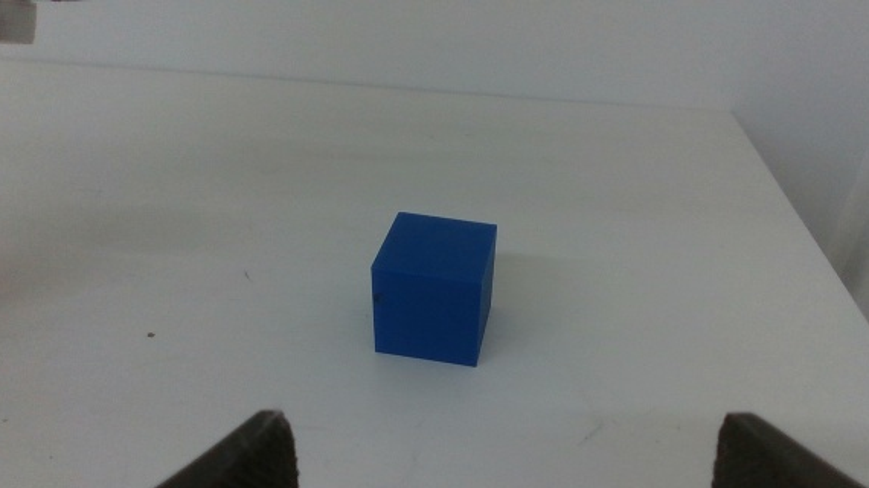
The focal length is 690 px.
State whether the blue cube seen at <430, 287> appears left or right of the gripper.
Left
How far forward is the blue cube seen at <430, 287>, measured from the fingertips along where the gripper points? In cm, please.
17.9 centimeters
